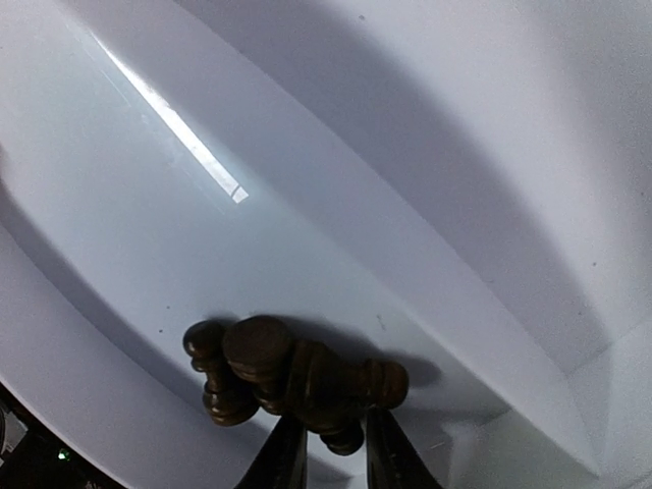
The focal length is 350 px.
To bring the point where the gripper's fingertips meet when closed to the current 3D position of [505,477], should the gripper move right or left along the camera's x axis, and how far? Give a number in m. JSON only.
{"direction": "right", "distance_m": 0.044}

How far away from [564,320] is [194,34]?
0.10m

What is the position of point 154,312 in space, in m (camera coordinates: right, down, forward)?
(-0.050, 0.020, 0.087)

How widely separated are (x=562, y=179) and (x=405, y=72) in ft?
0.12

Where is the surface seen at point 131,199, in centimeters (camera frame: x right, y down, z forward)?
(-4.7, -1.0, 7.2)

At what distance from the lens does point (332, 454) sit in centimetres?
10.4

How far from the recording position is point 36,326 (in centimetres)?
8.0

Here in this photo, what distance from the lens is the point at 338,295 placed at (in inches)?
2.88

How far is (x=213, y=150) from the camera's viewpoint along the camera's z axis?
0.06 m

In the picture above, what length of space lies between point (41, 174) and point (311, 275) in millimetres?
84

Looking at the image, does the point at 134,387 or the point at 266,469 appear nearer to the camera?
the point at 266,469

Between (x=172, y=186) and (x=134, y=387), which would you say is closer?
(x=172, y=186)

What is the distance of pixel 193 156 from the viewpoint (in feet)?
0.21

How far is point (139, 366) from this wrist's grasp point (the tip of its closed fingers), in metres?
0.07

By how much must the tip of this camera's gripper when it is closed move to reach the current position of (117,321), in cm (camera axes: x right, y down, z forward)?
(-6.9, -2.9, 0.1)

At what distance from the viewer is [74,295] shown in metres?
0.09

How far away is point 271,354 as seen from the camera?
0.241ft

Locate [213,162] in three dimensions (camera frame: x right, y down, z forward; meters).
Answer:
(-0.023, -0.016, 0.065)

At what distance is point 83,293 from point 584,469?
5.80 inches

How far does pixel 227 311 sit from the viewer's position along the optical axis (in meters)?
0.08

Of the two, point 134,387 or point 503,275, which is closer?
point 503,275

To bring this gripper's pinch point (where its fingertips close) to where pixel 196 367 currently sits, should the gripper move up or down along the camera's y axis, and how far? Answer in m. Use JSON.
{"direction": "up", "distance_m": 0.023}

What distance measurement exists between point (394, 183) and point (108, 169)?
6.5 cm

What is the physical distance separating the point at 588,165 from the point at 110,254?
114mm

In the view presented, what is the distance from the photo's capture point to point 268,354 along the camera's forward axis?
7.3 centimetres
